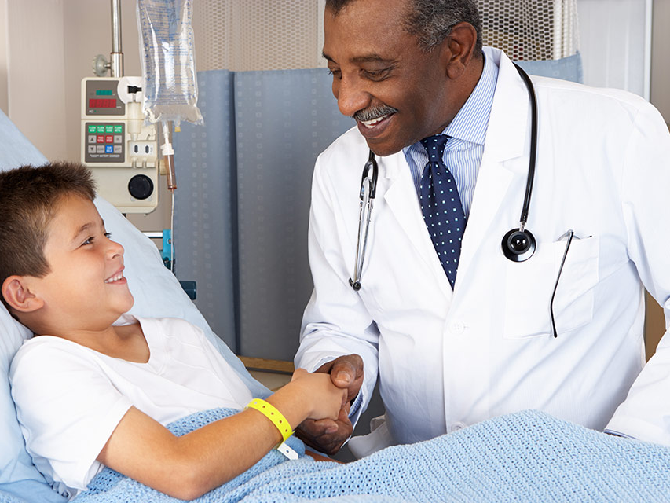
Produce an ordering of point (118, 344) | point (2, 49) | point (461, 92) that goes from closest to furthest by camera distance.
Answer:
point (118, 344) → point (461, 92) → point (2, 49)

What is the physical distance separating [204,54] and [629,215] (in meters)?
1.71

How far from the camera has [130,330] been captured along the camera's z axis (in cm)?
131

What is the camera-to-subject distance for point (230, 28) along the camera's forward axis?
2.46 m

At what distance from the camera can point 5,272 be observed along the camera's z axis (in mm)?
1139

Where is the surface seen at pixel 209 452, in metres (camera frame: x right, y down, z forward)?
(-0.18, 0.29, 0.98)

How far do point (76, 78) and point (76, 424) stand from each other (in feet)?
8.99

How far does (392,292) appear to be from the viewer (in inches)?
57.9

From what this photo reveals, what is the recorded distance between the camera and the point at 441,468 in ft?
3.36

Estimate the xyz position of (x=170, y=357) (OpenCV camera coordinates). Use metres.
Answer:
(-0.31, 0.20, 1.26)

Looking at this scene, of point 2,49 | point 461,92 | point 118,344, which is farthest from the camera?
point 2,49

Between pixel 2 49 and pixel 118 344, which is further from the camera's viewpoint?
pixel 2 49

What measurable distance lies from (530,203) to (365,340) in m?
0.50

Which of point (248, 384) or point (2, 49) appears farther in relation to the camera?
point (2, 49)

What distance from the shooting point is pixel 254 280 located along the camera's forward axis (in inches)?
102

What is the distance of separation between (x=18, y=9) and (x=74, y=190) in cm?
205

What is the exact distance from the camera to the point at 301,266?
2.58 meters

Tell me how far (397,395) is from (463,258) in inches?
14.0

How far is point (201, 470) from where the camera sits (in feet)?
3.14

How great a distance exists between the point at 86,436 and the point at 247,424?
237 mm

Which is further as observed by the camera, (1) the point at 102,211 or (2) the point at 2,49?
(2) the point at 2,49

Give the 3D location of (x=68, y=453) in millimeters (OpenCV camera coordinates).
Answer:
(-379, 288, 959)

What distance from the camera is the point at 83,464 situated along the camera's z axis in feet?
3.12
